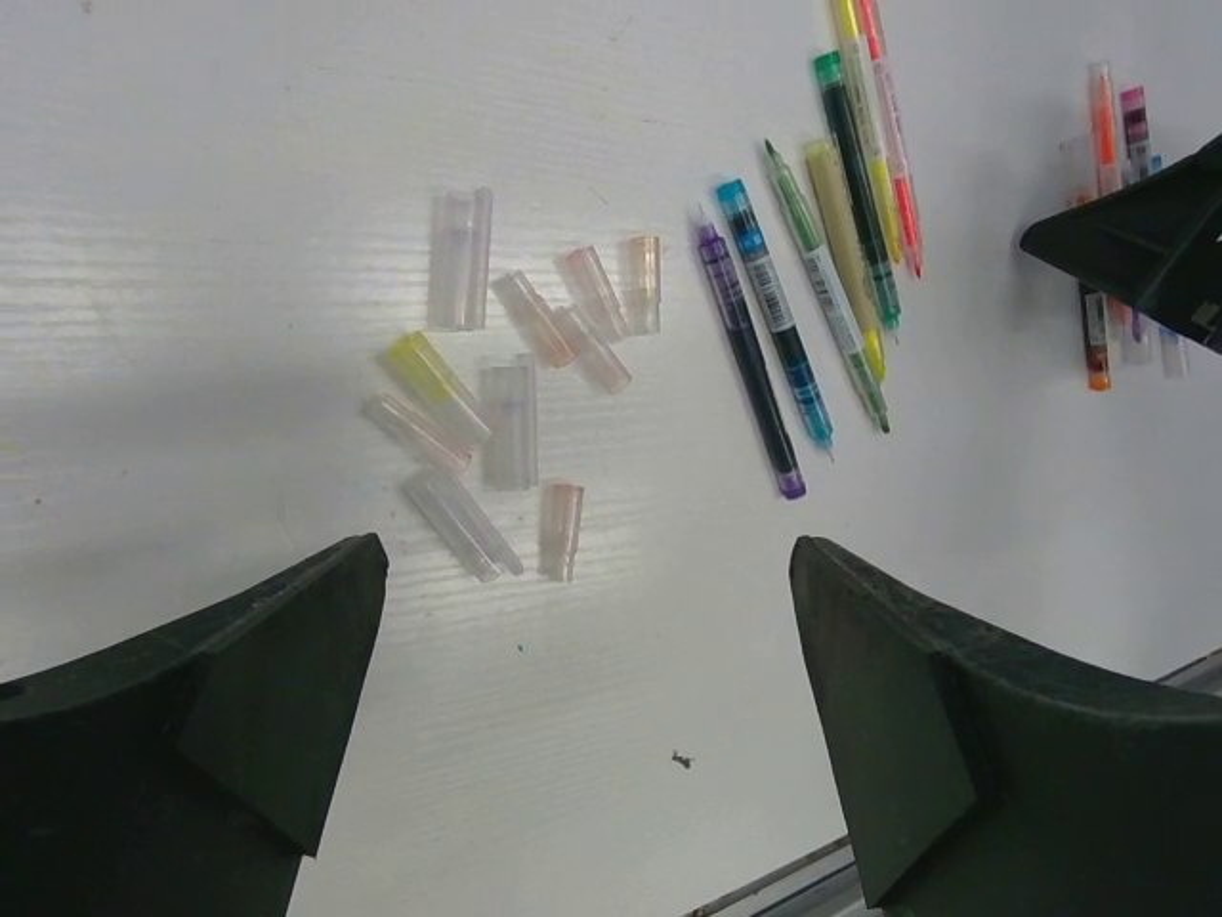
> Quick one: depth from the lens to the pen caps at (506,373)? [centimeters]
about 23.9 cm
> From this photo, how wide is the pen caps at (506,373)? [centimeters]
about 1.5 cm
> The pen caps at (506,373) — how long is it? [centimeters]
about 4.0 cm
